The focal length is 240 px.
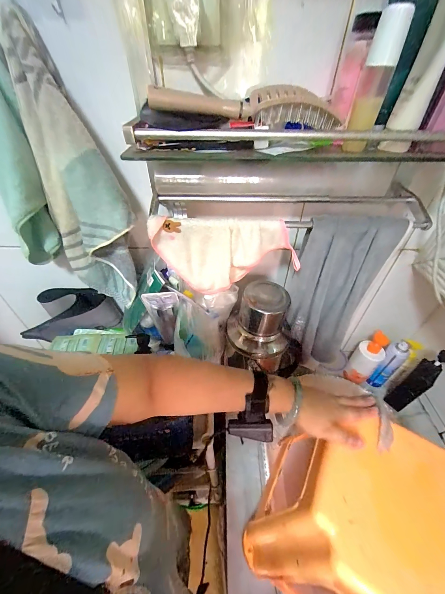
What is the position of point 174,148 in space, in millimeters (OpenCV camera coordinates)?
(-64, -198, 325)

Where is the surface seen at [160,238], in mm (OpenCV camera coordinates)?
(-102, -97, 404)

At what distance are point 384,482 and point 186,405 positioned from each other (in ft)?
0.997

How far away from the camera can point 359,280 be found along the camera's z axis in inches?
17.90

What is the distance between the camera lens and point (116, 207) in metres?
0.405

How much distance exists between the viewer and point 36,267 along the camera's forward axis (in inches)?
23.03

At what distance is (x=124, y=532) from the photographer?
23.3 centimetres

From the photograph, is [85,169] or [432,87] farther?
[85,169]

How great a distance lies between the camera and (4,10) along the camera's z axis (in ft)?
1.029

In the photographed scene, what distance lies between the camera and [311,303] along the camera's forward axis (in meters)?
0.491

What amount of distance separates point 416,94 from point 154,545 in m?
0.609

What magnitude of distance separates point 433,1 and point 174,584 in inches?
30.20

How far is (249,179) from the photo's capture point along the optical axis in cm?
42.0

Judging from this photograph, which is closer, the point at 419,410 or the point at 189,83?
the point at 189,83

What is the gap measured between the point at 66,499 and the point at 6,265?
23.67 inches

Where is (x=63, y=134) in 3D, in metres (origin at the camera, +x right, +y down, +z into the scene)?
(-0.234, -0.239, 0.358)

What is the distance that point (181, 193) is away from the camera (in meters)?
0.428

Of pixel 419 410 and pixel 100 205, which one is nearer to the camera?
pixel 100 205

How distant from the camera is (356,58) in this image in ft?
1.024

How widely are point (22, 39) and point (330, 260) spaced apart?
1.776 ft

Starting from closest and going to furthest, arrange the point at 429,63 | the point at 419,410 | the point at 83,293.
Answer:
the point at 429,63
the point at 83,293
the point at 419,410

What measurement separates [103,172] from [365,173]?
1.506 feet

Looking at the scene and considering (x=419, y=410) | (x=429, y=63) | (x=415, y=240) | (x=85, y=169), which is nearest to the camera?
(x=429, y=63)
